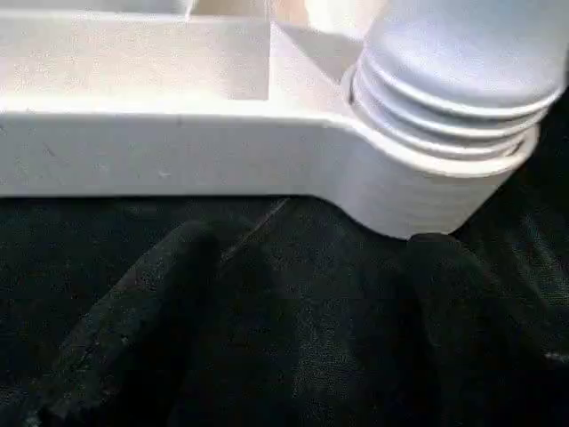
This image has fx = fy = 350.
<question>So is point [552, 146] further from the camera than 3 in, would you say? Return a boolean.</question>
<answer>True</answer>
